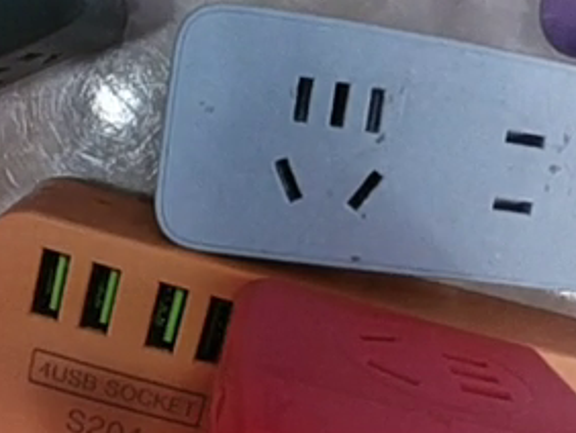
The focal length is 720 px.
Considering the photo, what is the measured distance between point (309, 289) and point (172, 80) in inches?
1.72

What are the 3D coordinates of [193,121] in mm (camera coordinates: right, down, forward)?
(-16, -16, 123)

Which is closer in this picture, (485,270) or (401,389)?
(401,389)

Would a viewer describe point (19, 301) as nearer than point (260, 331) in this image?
No

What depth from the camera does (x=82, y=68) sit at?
147 mm

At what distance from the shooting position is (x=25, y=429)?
12.8 centimetres

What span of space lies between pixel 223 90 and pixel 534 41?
0.074 m

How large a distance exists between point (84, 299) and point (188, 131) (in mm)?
35

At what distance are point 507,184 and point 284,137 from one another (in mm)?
42

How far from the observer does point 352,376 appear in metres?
0.091

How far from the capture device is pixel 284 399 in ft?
0.259

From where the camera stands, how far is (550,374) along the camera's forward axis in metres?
0.109

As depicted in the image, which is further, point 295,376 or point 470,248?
point 470,248

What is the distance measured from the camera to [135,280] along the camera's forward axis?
12.4 cm

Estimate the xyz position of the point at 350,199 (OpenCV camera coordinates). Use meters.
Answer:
(0.011, -0.003, 0.127)

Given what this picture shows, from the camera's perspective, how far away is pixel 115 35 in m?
0.137

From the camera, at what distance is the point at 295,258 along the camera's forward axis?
129 mm

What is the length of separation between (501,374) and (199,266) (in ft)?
0.177

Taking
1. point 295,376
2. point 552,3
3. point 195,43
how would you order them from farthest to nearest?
point 552,3 > point 195,43 > point 295,376

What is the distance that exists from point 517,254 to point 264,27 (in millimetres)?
63

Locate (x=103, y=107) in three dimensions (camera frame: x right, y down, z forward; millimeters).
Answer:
(-39, -23, 149)

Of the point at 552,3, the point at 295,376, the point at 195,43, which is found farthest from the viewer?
the point at 552,3

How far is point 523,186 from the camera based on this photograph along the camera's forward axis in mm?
129
